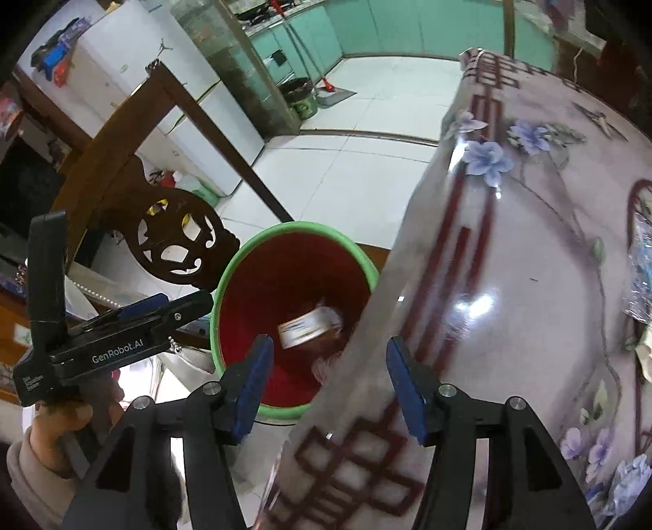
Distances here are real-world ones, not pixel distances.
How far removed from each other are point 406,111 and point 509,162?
145.5 centimetres

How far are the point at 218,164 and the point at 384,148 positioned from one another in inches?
37.52

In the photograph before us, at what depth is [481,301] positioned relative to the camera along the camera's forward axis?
0.158 metres

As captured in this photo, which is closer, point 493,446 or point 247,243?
point 493,446

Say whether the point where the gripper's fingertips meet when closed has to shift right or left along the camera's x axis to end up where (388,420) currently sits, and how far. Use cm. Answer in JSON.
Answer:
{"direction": "right", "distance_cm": 4.2}

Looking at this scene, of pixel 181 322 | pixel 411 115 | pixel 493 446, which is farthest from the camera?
pixel 411 115

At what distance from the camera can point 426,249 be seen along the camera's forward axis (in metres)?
0.186

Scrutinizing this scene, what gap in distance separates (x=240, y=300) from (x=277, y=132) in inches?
61.88

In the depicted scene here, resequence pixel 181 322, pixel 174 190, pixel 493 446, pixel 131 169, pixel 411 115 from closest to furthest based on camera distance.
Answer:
1. pixel 493 446
2. pixel 181 322
3. pixel 131 169
4. pixel 174 190
5. pixel 411 115

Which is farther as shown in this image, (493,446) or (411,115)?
(411,115)

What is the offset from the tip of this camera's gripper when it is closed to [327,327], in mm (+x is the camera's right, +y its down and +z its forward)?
(1, 51, 294)

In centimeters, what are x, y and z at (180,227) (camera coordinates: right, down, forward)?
(-25.6, -8.4, 38.1)

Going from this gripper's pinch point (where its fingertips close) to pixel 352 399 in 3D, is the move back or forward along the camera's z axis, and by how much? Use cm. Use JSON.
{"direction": "forward", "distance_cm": 3.5}

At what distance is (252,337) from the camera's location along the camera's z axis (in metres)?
0.400

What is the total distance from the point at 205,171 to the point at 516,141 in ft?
4.719

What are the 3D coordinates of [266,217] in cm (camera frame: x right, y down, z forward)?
(-31.6, -30.5, 127.9)

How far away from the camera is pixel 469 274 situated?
0.549 ft

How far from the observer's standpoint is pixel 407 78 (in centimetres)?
142.9

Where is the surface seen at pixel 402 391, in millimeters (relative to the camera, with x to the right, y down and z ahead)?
(30, 46, 89)

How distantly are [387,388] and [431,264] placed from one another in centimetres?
9.7

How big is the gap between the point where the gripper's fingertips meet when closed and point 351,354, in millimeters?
69

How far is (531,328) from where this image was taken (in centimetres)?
13.6

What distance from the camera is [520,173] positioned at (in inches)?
6.99

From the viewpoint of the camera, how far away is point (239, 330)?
37.5cm

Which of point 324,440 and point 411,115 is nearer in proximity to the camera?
point 324,440

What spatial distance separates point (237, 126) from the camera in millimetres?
1292

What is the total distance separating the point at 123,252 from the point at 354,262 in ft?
8.183
